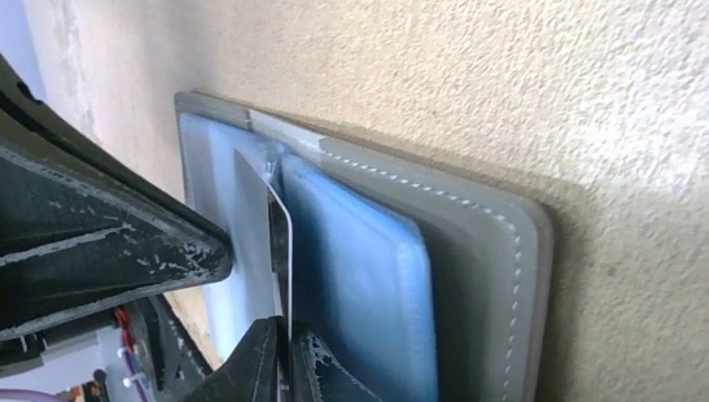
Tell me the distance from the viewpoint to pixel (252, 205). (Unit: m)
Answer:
0.154 m
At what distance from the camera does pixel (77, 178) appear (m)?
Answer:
0.150 m
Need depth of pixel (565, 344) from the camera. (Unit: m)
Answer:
0.091 m
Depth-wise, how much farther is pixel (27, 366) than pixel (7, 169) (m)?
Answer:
0.224 m
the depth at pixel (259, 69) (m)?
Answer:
0.153 m
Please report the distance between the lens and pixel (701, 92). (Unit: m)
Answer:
0.067 m
